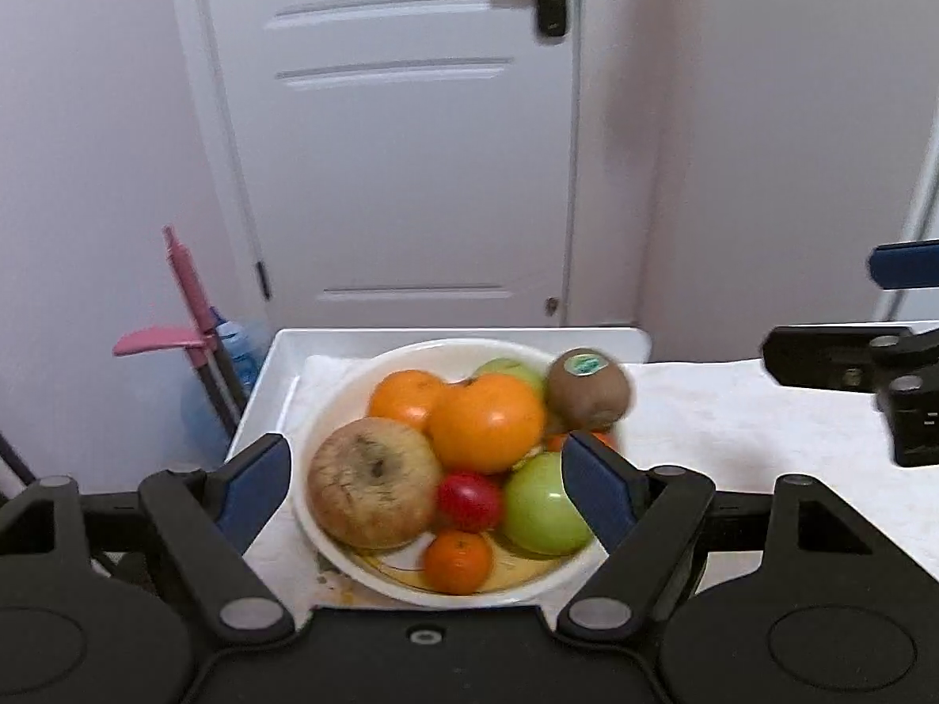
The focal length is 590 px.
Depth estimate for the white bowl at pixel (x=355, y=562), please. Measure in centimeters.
around 29.0 cm
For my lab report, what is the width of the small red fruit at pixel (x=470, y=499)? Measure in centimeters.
around 3.2 cm
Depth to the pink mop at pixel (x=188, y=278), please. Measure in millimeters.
around 522 mm
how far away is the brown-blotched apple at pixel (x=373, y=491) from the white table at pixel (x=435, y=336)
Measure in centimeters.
around 15.9 cm
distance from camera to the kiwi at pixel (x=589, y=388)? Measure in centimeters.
around 32.1 cm
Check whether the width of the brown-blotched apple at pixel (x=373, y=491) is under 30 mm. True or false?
false
